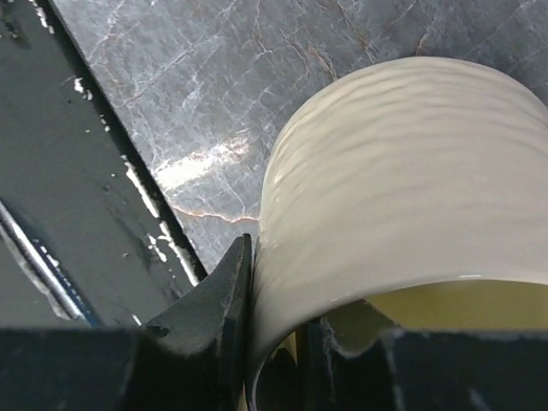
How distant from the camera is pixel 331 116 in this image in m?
0.121

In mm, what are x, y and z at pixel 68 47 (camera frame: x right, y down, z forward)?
(-75, -58, 165)

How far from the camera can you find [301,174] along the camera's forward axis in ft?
0.372

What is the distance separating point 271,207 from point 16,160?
12.7 cm

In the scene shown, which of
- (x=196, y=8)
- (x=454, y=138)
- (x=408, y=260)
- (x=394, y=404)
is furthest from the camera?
(x=196, y=8)

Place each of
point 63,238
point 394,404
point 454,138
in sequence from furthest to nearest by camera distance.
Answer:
1. point 63,238
2. point 454,138
3. point 394,404

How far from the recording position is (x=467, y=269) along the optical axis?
0.073 metres

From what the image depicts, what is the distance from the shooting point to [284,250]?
0.326ft

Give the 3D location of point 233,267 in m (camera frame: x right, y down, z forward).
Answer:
(-0.010, 0.015, 0.111)

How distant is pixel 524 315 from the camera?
0.136 m

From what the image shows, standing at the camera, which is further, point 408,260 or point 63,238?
point 63,238

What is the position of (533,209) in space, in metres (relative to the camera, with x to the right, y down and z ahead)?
(0.049, 0.001, 0.084)

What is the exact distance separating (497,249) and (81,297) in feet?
0.643

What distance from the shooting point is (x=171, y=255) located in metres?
0.205

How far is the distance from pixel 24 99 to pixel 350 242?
5.93 inches

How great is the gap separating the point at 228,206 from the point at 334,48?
0.250 feet

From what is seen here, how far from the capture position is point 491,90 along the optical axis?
0.117m

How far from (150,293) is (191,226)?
1.68 inches

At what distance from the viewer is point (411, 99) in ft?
0.370

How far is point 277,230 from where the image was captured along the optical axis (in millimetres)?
108

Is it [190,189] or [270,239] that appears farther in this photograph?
[190,189]

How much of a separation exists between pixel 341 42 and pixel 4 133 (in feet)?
0.450

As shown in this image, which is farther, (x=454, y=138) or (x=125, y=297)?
(x=125, y=297)
